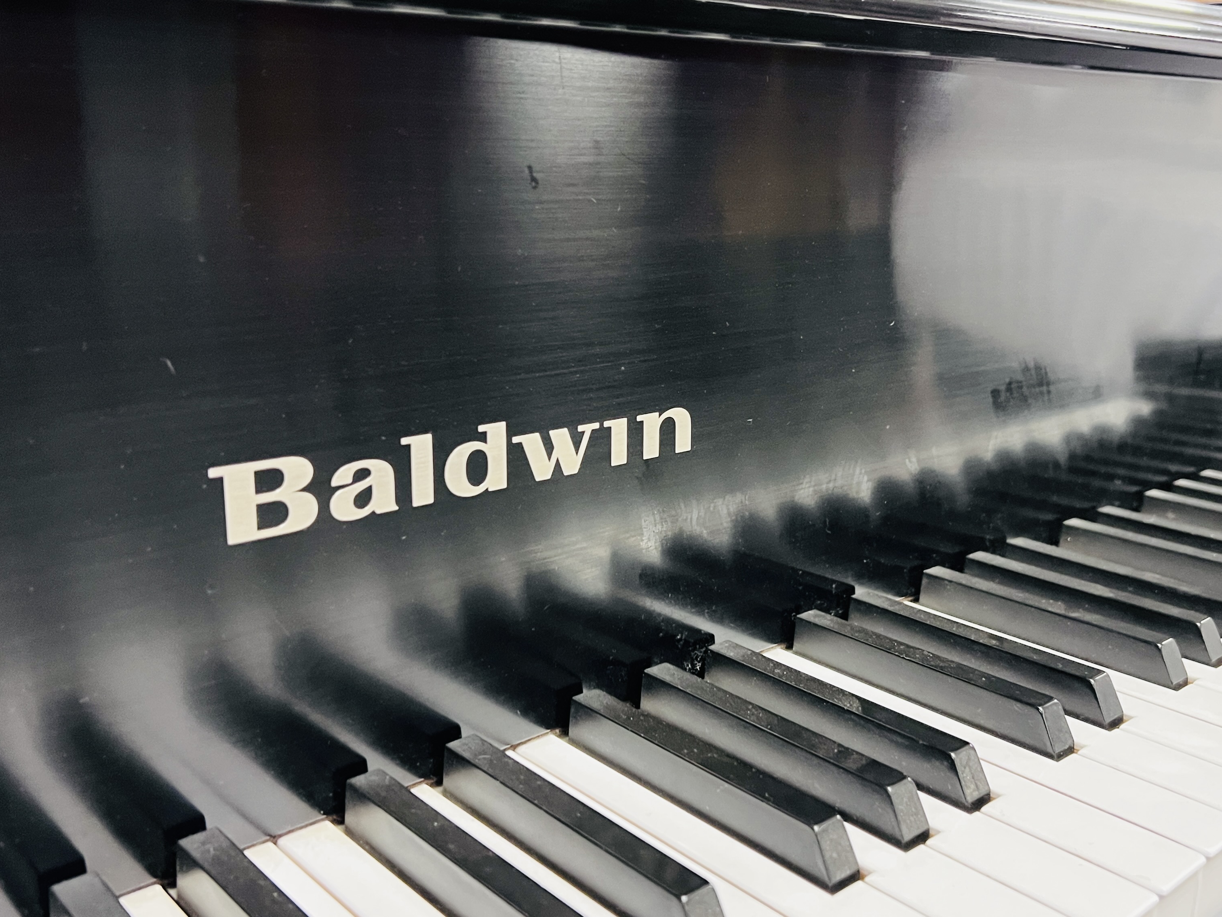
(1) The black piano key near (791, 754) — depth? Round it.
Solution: Approximately 37 cm
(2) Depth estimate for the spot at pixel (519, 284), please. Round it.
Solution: Approximately 37 cm
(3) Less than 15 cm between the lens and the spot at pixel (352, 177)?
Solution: No
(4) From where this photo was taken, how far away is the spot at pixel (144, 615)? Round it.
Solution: Approximately 33 cm
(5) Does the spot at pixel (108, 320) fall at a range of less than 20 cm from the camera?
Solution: No
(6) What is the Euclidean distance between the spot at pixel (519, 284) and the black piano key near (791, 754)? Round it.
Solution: Approximately 12 cm
